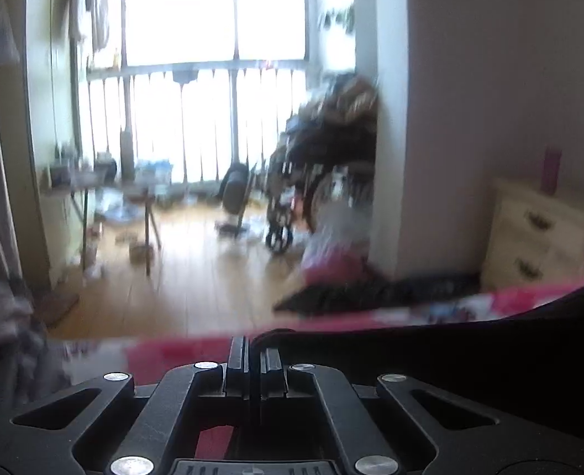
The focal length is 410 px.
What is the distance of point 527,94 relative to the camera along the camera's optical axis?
5.118 feet

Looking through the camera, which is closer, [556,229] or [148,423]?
[148,423]

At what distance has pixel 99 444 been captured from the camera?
67 mm

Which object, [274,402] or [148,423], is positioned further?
[274,402]

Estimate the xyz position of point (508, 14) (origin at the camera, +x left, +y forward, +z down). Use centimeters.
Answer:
(-97.0, 145.8, -97.7)

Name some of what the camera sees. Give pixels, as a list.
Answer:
- black garment (502, 373)

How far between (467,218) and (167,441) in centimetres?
181.7

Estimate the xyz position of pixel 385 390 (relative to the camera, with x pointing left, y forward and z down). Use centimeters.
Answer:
(-2.2, 8.9, 3.5)

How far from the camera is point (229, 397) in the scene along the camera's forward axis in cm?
9.6

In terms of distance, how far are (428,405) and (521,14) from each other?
1.999m

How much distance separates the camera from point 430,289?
5.745ft

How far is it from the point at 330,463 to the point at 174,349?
1.642 feet

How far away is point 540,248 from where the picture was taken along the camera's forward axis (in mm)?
1377

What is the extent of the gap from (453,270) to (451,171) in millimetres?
448

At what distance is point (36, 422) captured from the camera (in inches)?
2.68

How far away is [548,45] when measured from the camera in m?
1.504

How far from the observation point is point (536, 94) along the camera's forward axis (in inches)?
61.55

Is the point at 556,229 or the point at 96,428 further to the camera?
the point at 556,229
